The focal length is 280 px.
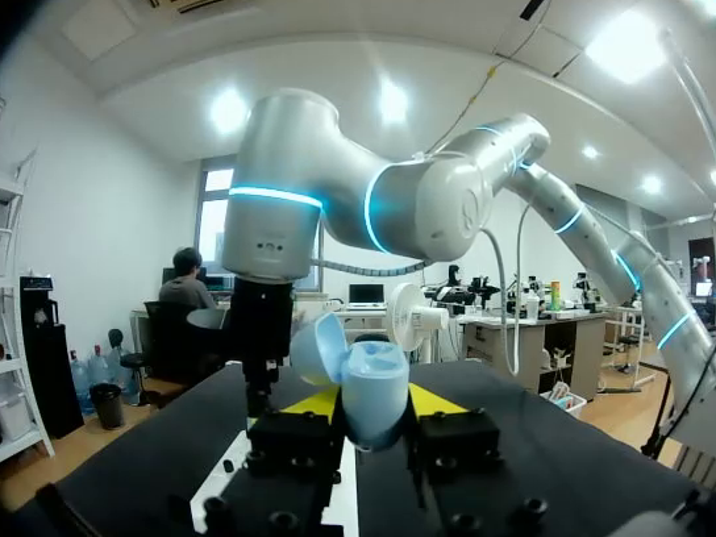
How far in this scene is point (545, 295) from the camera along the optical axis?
1.903 meters

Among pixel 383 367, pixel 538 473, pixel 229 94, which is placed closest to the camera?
pixel 383 367

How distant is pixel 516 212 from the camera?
2.823 meters

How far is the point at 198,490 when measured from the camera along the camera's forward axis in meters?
0.176

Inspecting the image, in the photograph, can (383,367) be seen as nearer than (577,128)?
Yes

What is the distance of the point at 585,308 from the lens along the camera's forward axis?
4.562ft

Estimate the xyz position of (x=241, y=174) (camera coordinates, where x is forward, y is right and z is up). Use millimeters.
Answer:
(232, -109, 88)

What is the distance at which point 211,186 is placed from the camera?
3.092 metres

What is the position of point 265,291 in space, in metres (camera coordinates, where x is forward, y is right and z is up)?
(0.255, -0.089, -0.021)

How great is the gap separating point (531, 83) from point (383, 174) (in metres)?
2.199

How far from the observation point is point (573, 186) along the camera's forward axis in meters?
2.978

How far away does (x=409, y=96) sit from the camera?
1.967 m

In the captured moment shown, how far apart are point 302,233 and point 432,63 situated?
1995 mm

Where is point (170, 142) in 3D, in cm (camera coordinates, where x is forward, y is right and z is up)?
(229.2, -206.3, 139.4)

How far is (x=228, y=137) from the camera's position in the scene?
2.467 m

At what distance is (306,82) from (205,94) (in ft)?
2.779

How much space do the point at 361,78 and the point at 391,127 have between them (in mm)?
778

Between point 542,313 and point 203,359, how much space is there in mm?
2173

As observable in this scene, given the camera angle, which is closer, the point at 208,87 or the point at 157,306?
the point at 157,306

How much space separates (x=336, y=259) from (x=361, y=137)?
1.339 metres

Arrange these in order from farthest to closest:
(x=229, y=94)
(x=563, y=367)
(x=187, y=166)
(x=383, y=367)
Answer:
(x=187, y=166) > (x=229, y=94) > (x=563, y=367) > (x=383, y=367)

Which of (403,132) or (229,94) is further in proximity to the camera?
(403,132)

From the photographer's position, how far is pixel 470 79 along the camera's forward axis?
1629 mm
